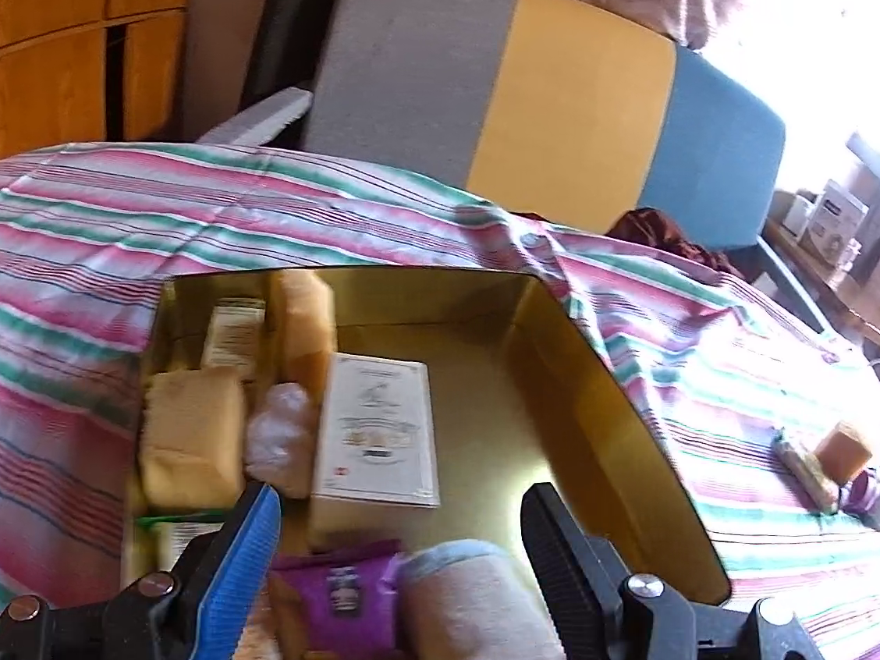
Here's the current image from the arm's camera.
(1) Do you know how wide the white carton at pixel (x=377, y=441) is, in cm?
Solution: It's about 5.2 centimeters across.
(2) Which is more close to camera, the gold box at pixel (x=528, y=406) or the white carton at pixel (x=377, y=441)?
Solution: The white carton, it seems.
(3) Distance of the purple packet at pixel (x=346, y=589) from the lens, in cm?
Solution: The purple packet at pixel (x=346, y=589) sits about 17.3 centimeters away.
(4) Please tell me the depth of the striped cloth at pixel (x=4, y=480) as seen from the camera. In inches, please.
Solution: That's 7.8 inches.
